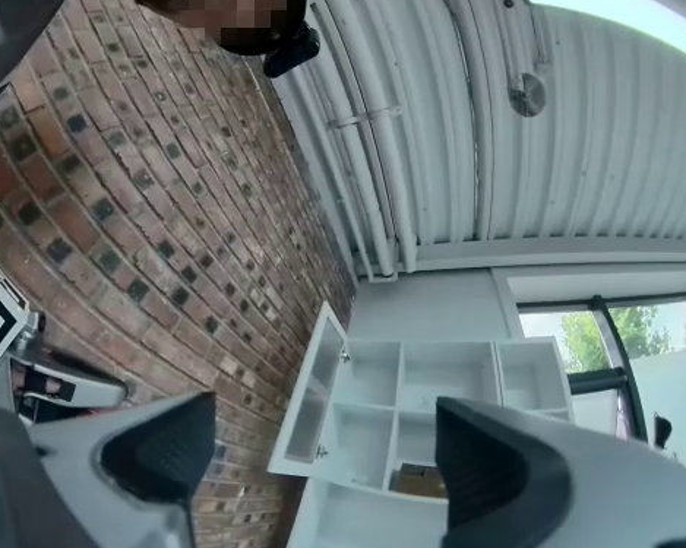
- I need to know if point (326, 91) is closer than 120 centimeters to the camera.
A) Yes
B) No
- A
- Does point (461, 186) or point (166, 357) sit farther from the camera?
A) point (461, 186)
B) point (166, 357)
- A
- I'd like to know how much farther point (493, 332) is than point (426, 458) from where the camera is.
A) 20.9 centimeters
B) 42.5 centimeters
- B
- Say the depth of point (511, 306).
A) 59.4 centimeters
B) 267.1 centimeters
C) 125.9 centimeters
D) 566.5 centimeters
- C
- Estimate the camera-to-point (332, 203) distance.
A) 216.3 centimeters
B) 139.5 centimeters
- B
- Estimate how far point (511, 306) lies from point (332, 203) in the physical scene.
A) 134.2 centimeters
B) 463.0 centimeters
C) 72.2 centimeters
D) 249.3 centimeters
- A
